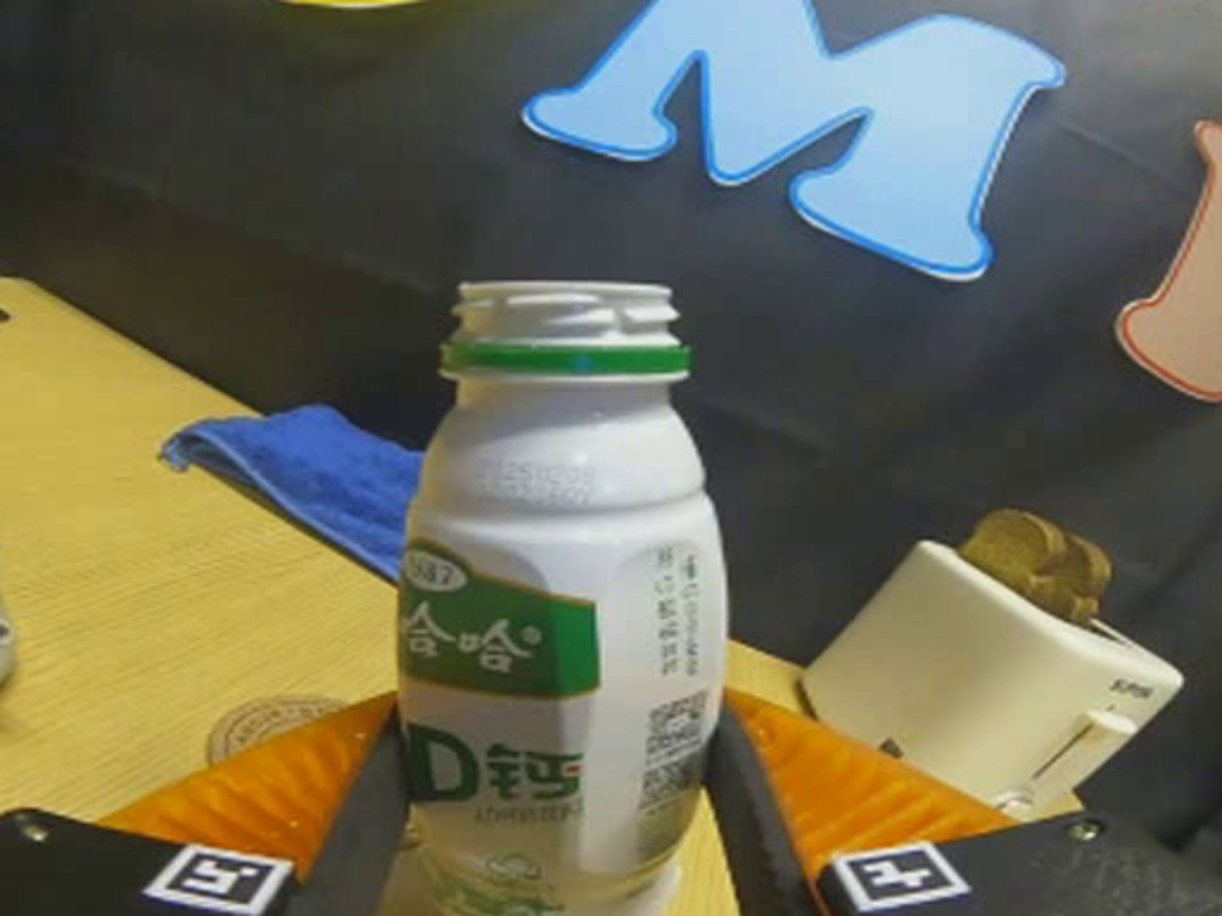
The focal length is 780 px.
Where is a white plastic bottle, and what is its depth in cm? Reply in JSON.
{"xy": [565, 584], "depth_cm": 11.1}
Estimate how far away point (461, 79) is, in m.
0.614
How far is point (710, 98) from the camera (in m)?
0.549
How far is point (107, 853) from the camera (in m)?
0.073
